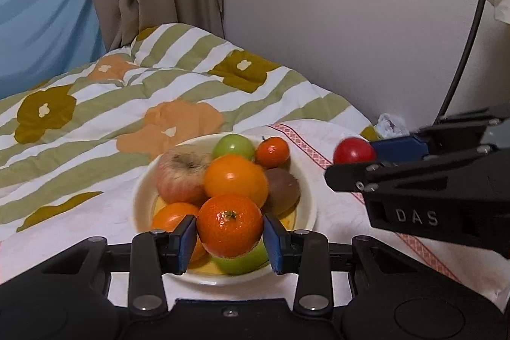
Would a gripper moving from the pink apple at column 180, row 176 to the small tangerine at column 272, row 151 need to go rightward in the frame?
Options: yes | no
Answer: yes
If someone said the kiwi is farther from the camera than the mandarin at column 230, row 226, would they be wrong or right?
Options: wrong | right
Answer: right
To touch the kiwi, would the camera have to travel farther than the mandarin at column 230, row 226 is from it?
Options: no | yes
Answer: yes
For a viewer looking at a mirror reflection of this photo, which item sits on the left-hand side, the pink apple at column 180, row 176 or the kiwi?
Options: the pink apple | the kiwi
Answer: the kiwi
